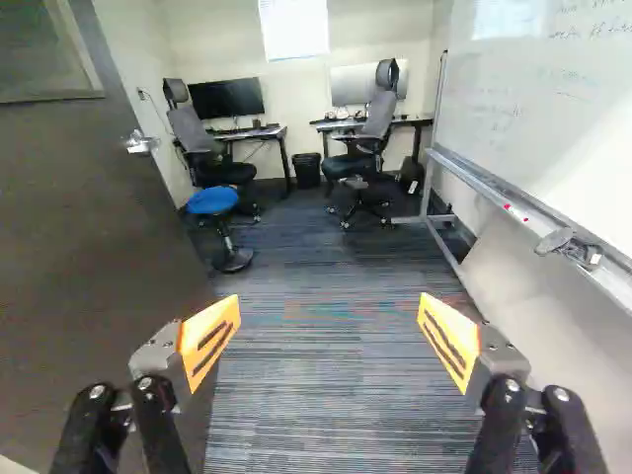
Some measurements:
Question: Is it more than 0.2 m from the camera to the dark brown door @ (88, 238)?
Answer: Yes

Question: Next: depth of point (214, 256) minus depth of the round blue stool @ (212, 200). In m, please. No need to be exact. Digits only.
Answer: 0.3

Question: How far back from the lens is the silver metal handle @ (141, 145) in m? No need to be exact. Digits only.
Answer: 0.8

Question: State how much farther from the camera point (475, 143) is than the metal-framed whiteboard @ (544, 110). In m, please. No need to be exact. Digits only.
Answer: 0.4

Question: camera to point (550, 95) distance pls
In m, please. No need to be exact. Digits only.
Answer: 0.7

